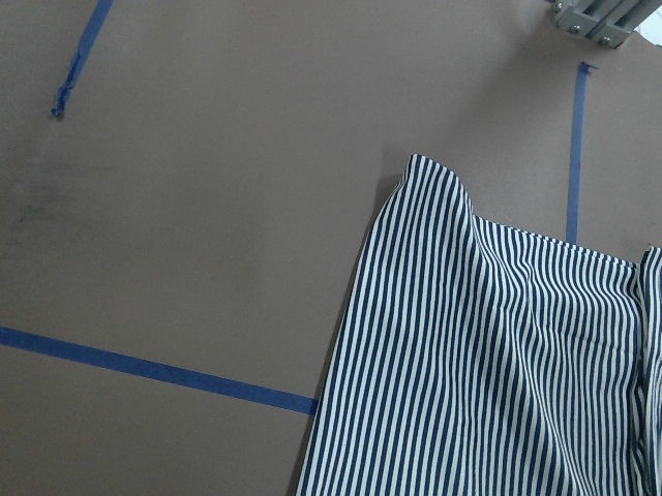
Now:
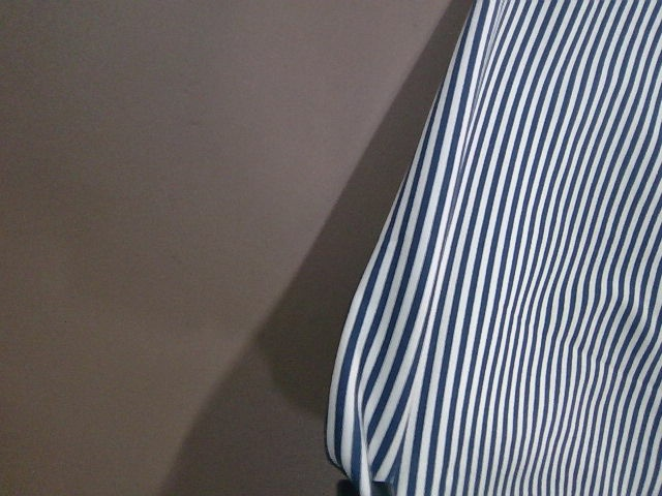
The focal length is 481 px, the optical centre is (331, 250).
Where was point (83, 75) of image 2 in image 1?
out of view
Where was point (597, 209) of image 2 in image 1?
out of view
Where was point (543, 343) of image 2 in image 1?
out of view
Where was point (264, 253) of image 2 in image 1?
out of view
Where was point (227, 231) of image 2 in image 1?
out of view
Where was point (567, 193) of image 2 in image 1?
out of view
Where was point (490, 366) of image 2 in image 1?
out of view
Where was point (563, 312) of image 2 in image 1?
out of view
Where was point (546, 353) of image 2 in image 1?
out of view
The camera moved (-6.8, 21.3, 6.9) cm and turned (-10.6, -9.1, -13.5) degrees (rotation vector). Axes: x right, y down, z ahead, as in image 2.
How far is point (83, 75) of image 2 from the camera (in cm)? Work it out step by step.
Same point in image 1: out of view, so can't triangulate
Depth by eye ~ 22.9 cm
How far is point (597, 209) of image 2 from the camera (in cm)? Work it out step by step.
Same point in image 1: out of view, so can't triangulate
Depth by eye ~ 24.7 cm
